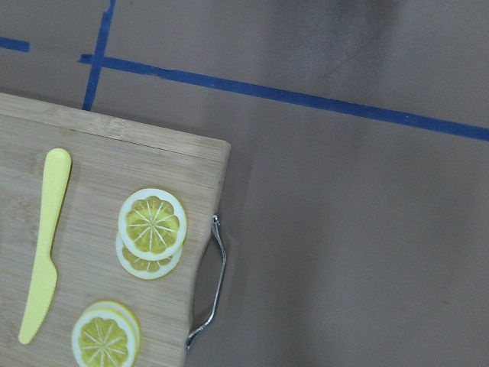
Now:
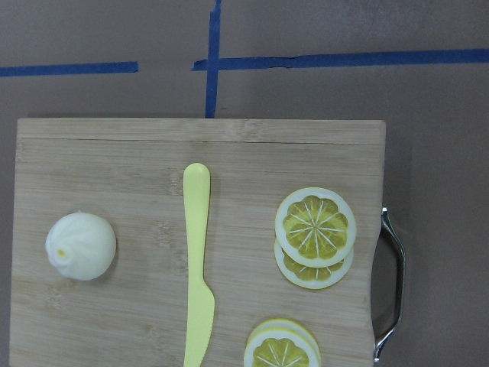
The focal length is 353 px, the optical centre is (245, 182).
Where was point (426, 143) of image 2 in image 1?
[263, 167]
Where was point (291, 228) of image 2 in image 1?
[132, 222]
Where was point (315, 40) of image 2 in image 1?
[189, 59]
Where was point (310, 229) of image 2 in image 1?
[148, 225]
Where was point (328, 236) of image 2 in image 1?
[162, 234]
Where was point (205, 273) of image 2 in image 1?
[52, 250]
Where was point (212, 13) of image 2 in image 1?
[104, 13]
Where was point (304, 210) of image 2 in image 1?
[146, 208]
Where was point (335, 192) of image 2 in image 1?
[174, 196]
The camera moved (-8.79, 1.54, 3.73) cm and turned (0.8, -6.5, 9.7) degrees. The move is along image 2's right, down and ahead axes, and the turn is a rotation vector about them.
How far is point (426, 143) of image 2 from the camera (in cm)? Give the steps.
Same point in image 1: (263, 167)
Lens distortion: small
With the camera's turn undone = (263, 167) rotated by (-0.8, 6.5, -9.7) degrees = (301, 166)
Shift in x = 301 − 426 = -125 px
Pixels from centre = 301 − 245 = 56 px
Depth = (focal length × move right − pixels from centre × move ahead) ÷ shift = (353 × (-8.79) − 56 × 3.73) ÷ (-125) = (-3102.87 − 208.88) ÷ (-125) = -3311.75 ÷ (-125) = 26.5 cm
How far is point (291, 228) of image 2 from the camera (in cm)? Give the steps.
Same point in image 1: (132, 222)
Lens distortion: small
With the camera's turn undone = (132, 222) rotated by (-0.8, 6.5, -9.7) degrees = (183, 240)
Shift in x = 183 − 291 = -108 px
Pixels from centre = 183 − 245 = -62 px
Depth = (focal length × move right − pixels from centre × move ahead) ÷ shift = (353 × (-8.79) − (-62) × 3.73) ÷ (-108) = (-3102.87 − (-231.26)) ÷ (-108) = -2871.61 ÷ (-108) = 26.6 cm
